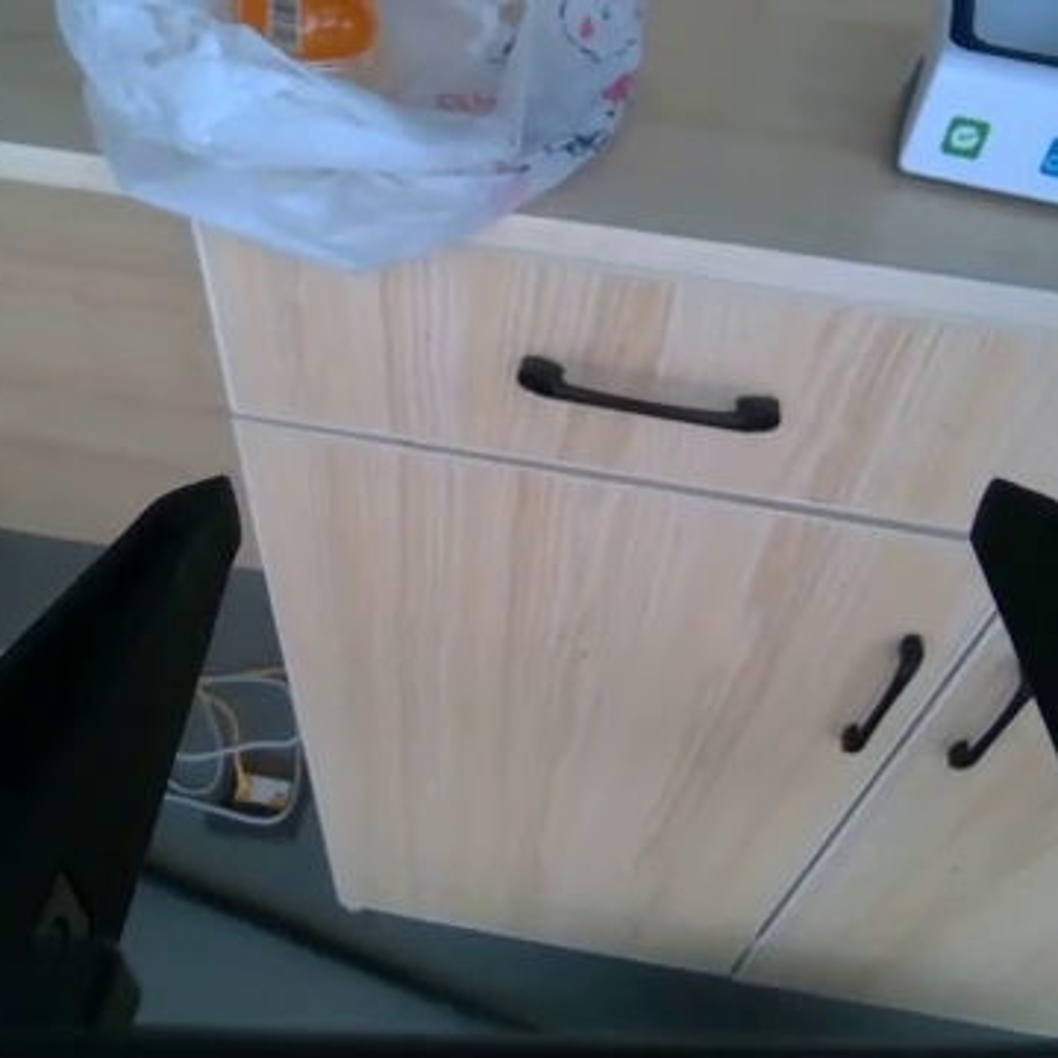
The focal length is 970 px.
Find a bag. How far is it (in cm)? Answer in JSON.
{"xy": [357, 163], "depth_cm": 36.4}
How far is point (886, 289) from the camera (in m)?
0.402
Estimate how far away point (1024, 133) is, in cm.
42.2
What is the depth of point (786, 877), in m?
0.838
